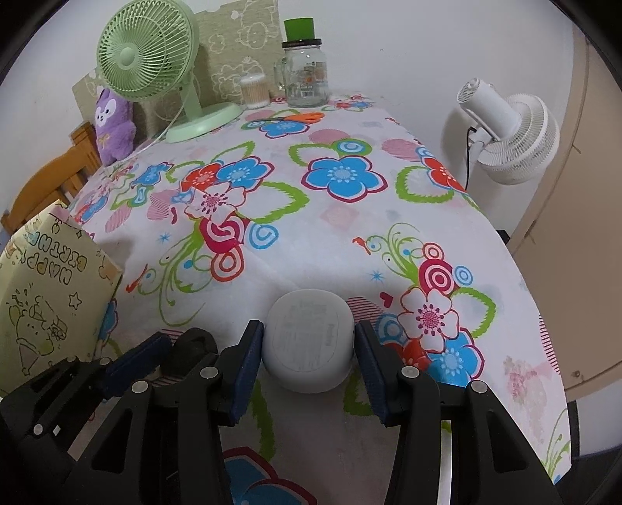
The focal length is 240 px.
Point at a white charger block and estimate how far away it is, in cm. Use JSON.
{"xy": [307, 349], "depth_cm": 10.3}
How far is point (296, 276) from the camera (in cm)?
15.6
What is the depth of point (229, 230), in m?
0.19
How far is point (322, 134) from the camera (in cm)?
28.9
